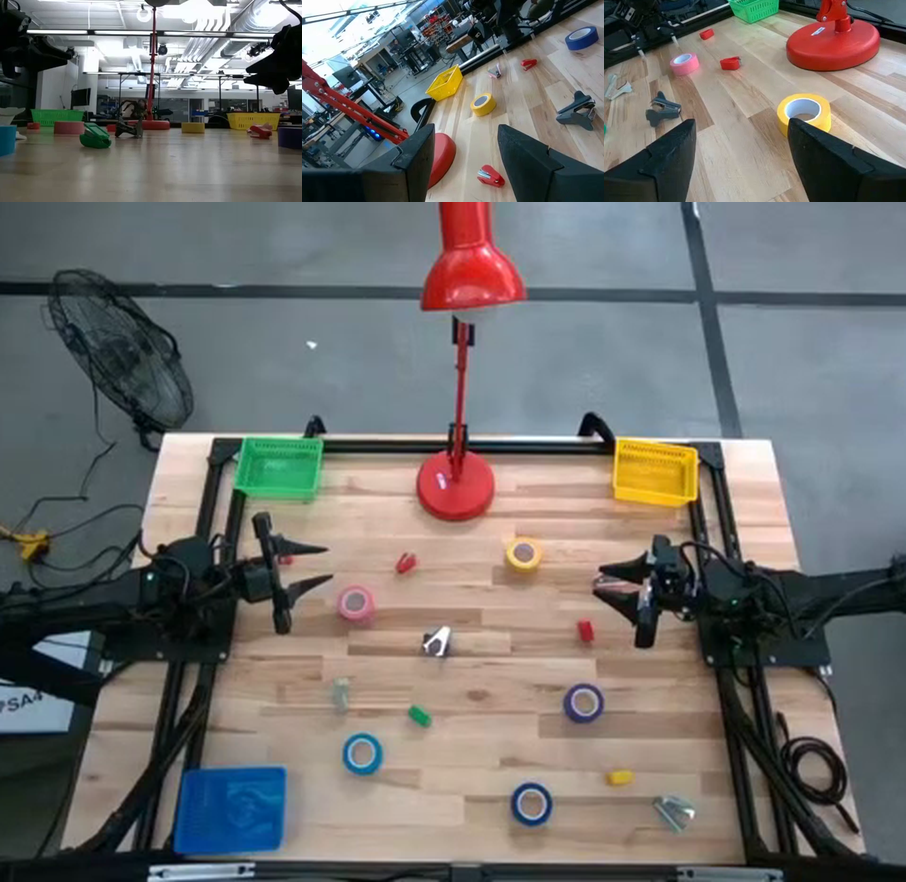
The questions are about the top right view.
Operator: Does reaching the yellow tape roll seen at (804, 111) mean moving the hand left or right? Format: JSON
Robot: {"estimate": "right"}
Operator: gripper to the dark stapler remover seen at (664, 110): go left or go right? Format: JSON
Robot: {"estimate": "left"}
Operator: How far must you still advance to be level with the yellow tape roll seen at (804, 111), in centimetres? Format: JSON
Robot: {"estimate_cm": 15.7}
